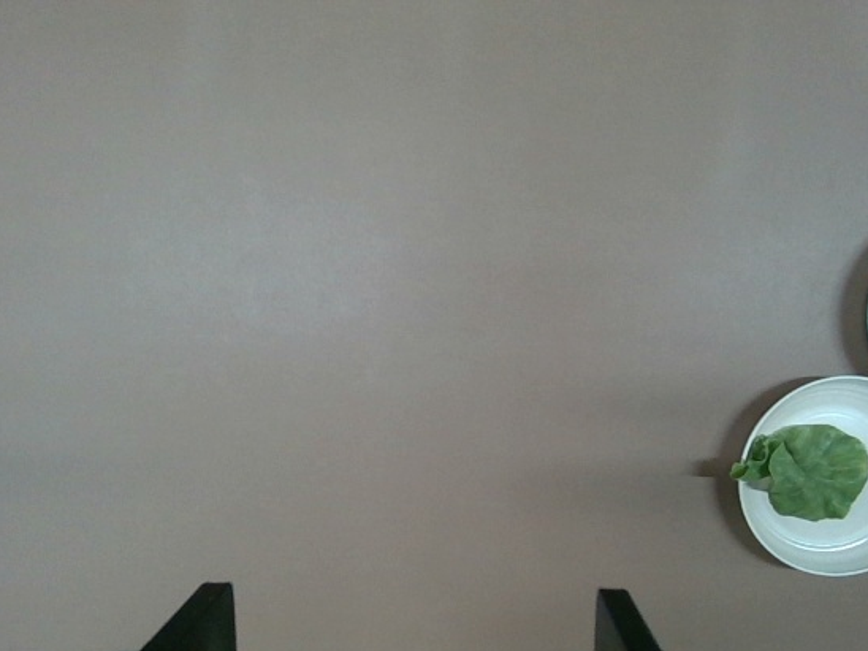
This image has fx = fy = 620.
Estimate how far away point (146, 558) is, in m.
0.64
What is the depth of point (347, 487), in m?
0.63
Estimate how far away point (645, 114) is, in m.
0.58
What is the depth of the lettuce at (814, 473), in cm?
62.0
